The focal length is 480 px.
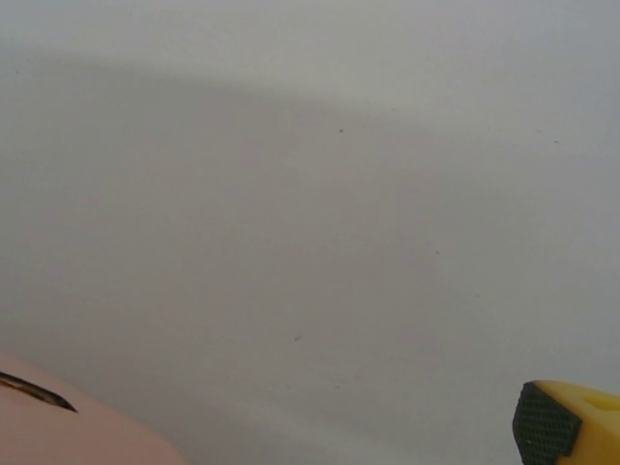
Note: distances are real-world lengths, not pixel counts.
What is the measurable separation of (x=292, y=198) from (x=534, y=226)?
104mm

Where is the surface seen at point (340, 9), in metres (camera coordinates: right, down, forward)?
(0.016, -0.123, 0.263)

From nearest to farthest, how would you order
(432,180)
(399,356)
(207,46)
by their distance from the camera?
(399,356), (432,180), (207,46)

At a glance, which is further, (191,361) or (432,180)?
(432,180)

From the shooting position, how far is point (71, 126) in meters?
0.236

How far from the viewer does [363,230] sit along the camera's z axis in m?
0.210

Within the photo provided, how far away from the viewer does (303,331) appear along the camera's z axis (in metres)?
0.193

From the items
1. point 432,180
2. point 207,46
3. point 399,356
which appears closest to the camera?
point 399,356

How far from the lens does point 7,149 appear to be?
0.759ft

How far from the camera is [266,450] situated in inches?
6.93

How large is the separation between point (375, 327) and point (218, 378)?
65mm

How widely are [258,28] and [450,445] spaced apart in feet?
0.721

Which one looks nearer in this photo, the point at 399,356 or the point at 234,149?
the point at 399,356

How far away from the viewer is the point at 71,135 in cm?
23.4

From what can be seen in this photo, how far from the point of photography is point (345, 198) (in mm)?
216

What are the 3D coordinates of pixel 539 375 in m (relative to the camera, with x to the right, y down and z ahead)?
(0.086, 0.054, 0.185)

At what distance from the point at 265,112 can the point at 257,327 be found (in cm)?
10.7

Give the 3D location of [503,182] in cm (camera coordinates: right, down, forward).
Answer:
(8.6, -2.2, 21.8)

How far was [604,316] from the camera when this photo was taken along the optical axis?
0.635ft

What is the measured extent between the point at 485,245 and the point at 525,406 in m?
0.118

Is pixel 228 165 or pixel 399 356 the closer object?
pixel 399 356

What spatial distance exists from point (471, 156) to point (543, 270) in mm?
59

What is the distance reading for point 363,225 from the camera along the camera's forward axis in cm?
21.1
